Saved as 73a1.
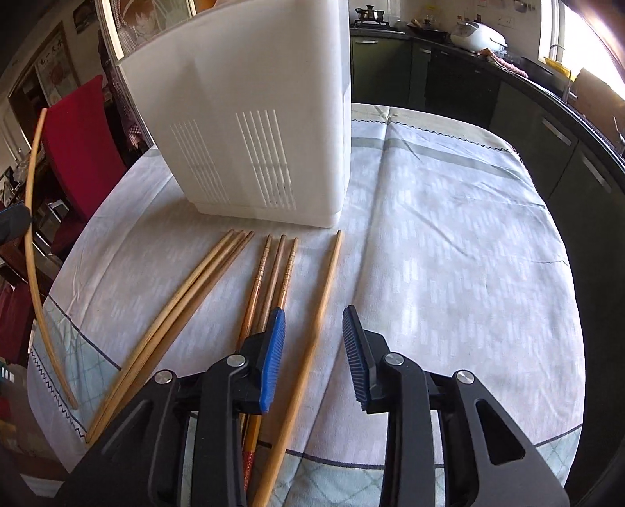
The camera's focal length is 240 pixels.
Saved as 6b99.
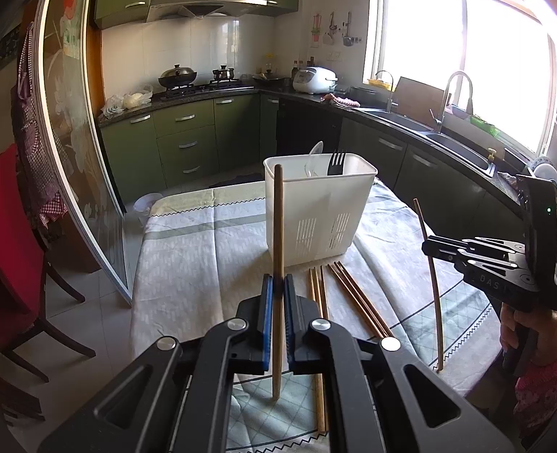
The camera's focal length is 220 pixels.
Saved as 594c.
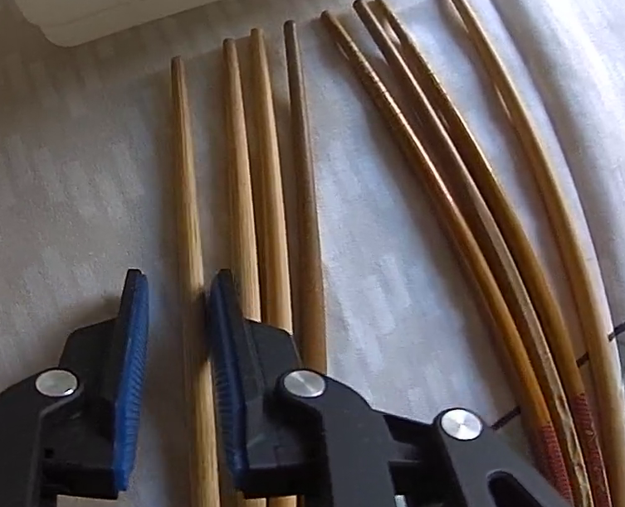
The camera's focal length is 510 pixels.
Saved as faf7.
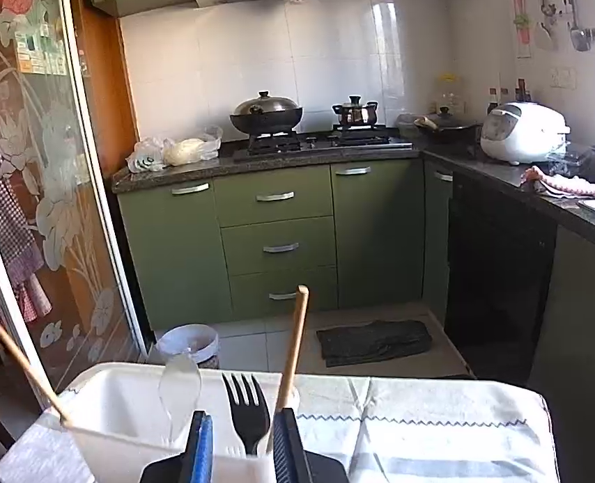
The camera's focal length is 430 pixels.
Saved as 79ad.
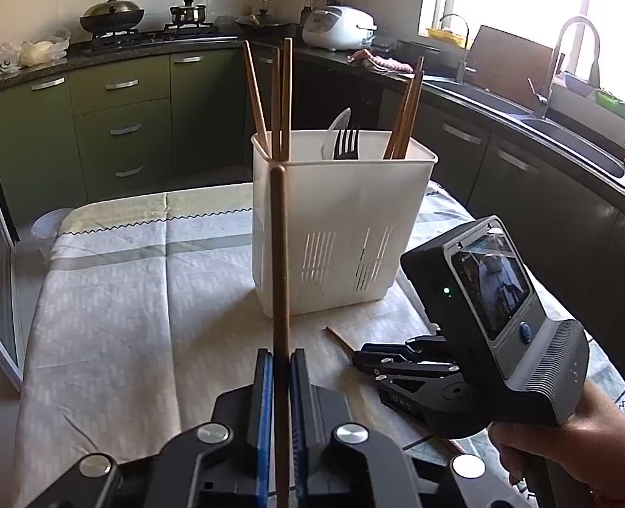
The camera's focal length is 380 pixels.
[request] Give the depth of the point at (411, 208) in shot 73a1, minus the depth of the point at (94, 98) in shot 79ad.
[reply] -1149 mm
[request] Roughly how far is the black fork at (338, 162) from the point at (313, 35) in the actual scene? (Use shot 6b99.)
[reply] 2031 mm
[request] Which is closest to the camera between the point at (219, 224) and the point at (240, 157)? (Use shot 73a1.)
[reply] the point at (240, 157)
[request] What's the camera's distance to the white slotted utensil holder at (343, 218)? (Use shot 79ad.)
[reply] 293 mm
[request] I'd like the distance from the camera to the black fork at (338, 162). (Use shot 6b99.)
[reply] 313 mm
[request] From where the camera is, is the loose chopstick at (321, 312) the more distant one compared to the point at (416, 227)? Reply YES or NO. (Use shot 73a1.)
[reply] NO
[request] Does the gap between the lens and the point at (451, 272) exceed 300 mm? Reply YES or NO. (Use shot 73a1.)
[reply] NO
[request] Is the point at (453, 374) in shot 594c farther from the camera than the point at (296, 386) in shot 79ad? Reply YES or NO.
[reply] YES
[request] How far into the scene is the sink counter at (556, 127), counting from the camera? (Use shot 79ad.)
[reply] 1049 mm
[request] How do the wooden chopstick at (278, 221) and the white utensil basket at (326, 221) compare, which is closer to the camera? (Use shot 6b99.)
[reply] the wooden chopstick
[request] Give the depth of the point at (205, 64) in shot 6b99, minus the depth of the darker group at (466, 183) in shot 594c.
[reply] 1483 mm
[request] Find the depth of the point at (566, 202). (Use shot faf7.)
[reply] 903 mm
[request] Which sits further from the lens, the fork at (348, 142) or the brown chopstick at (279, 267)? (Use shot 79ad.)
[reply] the fork
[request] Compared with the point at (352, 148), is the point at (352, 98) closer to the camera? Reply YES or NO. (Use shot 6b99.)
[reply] NO
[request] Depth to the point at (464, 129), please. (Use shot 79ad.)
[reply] 954 mm
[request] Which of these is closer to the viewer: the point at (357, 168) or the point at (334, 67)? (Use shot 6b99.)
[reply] the point at (357, 168)
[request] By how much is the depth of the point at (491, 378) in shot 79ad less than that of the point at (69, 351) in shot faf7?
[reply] 954 mm
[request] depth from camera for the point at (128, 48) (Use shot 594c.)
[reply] 134 mm
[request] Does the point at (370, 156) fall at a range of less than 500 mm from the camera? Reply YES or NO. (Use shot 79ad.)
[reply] YES
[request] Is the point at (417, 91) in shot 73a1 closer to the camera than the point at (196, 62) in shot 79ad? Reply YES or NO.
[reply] YES
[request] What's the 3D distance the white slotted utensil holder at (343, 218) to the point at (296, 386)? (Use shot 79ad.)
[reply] 204 mm
